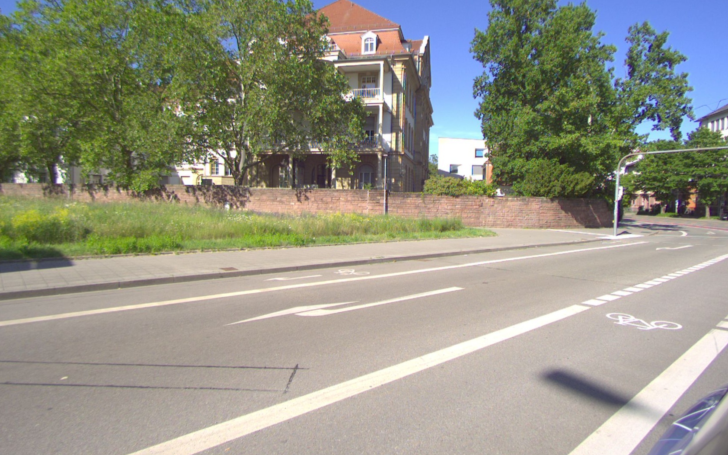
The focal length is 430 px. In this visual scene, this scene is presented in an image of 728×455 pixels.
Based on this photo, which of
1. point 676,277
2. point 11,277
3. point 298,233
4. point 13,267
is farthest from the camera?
point 298,233

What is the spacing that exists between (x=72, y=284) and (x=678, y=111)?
3640cm

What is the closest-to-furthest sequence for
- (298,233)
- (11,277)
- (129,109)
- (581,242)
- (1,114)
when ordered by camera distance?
(11,277)
(298,233)
(581,242)
(129,109)
(1,114)

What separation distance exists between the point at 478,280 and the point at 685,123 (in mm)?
31848

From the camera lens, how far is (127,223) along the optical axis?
40.2 feet

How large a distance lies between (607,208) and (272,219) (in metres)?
31.1

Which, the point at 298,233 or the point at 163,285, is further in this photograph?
the point at 298,233

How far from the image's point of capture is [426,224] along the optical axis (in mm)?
21484

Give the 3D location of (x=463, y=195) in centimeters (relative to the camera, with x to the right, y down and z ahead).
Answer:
(694, -219, 3048)

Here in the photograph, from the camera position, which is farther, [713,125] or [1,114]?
[713,125]

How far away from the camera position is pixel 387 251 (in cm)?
1387

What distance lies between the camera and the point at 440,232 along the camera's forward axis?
2011 cm

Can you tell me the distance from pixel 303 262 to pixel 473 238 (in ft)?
34.8

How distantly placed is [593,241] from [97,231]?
21800 millimetres

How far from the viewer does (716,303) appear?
24.4ft

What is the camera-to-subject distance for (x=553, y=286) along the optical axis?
8848 mm

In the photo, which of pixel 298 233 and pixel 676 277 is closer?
pixel 676 277

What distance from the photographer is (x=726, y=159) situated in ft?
242

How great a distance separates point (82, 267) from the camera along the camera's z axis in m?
8.81

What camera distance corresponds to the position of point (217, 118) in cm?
3141

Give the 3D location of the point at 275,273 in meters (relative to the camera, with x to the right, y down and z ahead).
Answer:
(-2.02, 1.01, 9.76)

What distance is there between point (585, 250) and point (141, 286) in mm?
15756

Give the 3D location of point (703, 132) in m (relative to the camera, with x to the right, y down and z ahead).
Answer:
(58.20, -15.77, 76.21)
